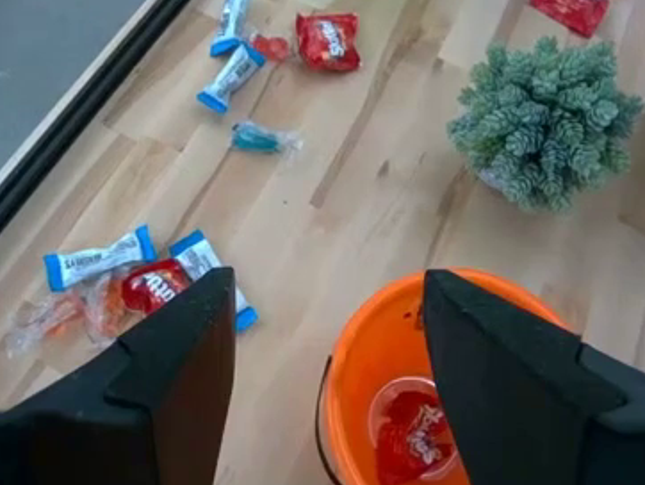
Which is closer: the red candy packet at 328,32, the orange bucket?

The orange bucket.

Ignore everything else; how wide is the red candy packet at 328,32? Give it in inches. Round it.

2 inches.

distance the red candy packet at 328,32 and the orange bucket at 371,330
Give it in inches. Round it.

14 inches.

